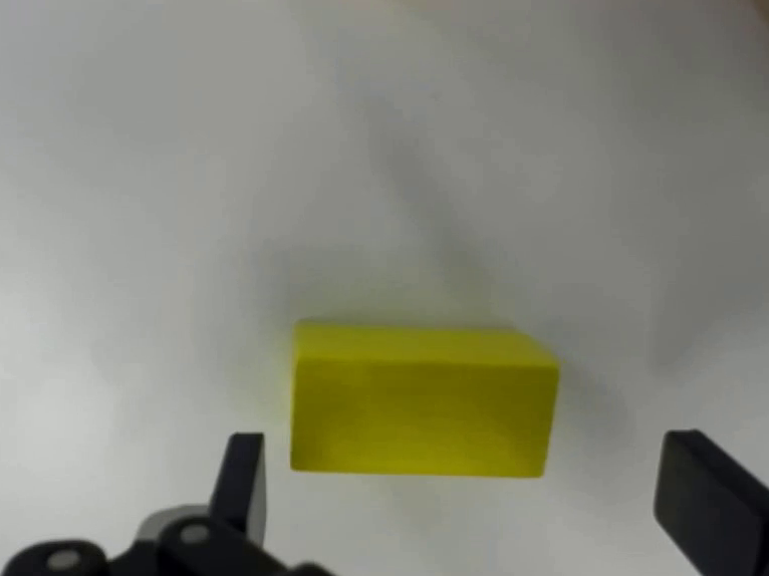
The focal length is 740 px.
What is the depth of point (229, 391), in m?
0.191
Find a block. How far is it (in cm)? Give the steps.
Pixel: (420, 414)
Opposite edges: (291, 396), (554, 406)
Span in the image = sqrt((554 - 291)^2 + (406 - 396)^2) = 263 px
True span: about 5.9 cm
Distance from the camera = focal length * true span / span in the image = 740 * 5.9 / 263 = 16.6 cm
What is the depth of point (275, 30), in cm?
16.7
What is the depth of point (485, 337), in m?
0.184
